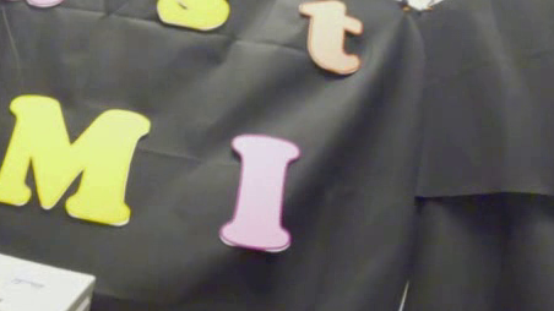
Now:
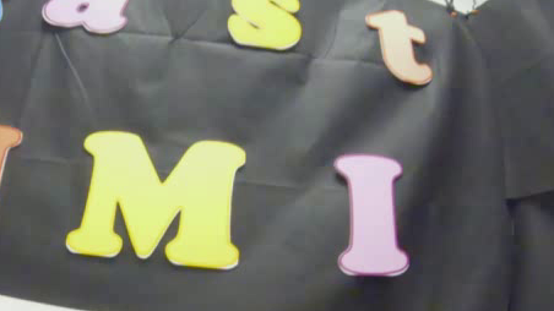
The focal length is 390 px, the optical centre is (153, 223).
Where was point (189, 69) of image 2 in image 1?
[114, 43]
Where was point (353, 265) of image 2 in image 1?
[233, 236]
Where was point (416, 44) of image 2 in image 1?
[349, 35]
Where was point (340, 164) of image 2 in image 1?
[237, 142]
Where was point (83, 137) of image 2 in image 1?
[11, 100]
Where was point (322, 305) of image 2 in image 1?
[203, 271]
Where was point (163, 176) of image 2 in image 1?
[73, 139]
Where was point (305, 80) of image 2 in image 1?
[223, 60]
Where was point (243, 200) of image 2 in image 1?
[141, 166]
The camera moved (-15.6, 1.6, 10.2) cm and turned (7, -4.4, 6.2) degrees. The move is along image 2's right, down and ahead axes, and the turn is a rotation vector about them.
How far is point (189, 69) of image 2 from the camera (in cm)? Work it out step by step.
Same point in image 1: (114, 43)
Lens distortion: too large to triangulate
Depth ≈ 81.2 cm
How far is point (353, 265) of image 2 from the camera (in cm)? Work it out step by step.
Same point in image 1: (233, 236)
Lens distortion: too large to triangulate
Depth ≈ 73.4 cm
